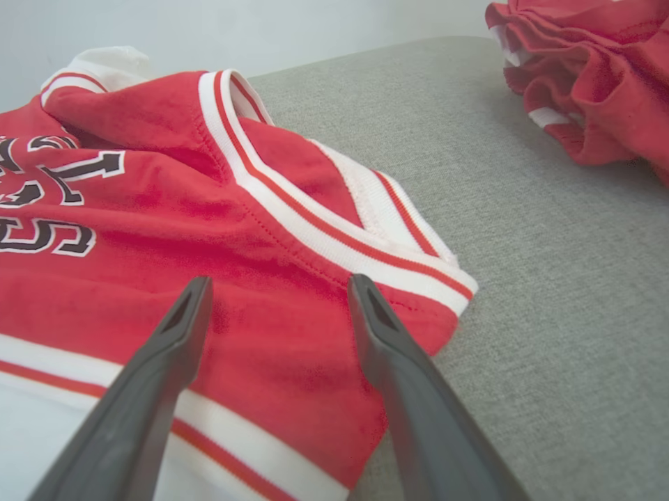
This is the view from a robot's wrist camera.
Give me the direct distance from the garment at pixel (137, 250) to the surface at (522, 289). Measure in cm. 15.9 cm
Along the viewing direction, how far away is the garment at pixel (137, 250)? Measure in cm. 14.5 cm
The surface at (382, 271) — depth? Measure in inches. 5.0 in
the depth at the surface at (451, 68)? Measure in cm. 29.6 cm
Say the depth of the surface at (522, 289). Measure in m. 0.132 m
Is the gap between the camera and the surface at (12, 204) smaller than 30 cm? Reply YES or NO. YES
